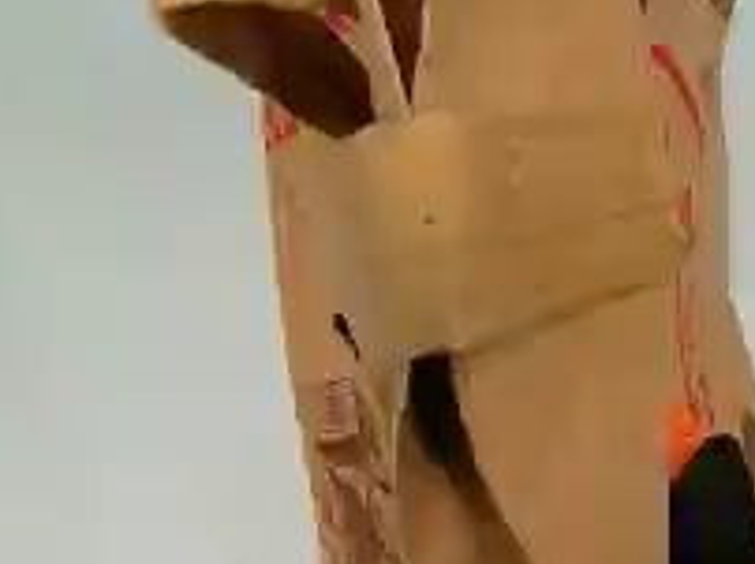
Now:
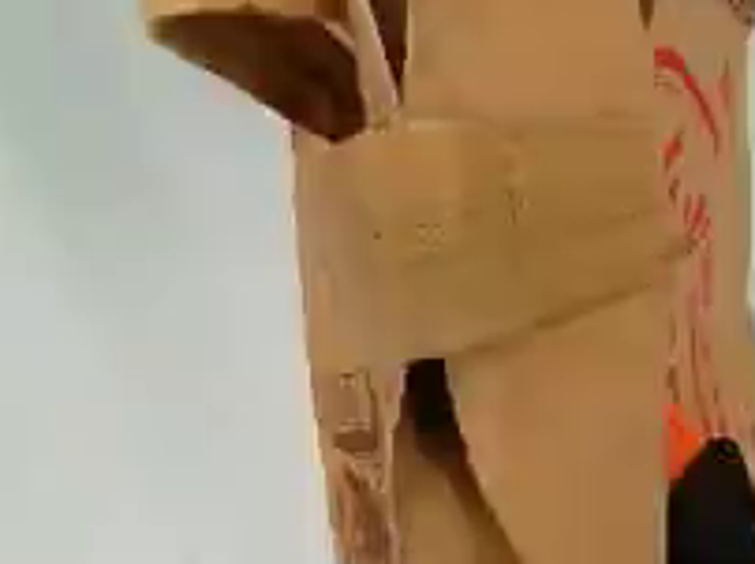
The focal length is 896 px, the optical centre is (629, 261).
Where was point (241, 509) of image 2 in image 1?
out of view
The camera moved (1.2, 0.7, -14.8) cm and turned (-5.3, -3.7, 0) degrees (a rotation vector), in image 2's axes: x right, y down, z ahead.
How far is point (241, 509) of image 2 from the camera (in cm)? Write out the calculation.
Same point in image 1: out of view, so can't triangulate
Depth ≈ 78.6 cm
